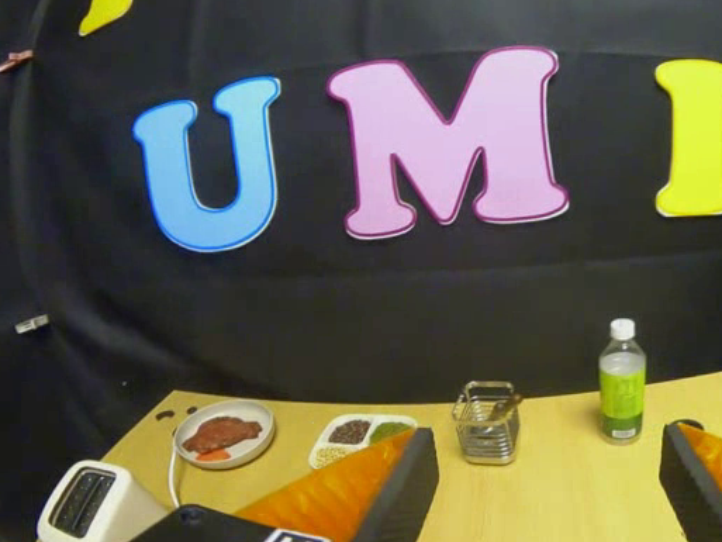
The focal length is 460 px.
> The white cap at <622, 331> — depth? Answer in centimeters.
50.1
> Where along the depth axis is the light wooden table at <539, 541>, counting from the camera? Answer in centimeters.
42.4
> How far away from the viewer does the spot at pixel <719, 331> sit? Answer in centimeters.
69.6
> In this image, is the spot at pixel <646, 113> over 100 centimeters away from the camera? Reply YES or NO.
NO
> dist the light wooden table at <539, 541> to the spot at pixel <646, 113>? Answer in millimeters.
755
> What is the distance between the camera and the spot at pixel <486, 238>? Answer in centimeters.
75.0
